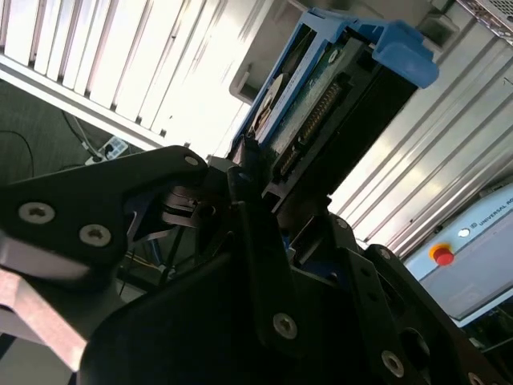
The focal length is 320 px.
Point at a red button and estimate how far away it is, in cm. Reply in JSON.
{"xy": [442, 256], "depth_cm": 51.6}
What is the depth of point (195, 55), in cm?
42.8
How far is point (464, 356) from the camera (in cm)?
8.4
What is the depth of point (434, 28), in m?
0.377
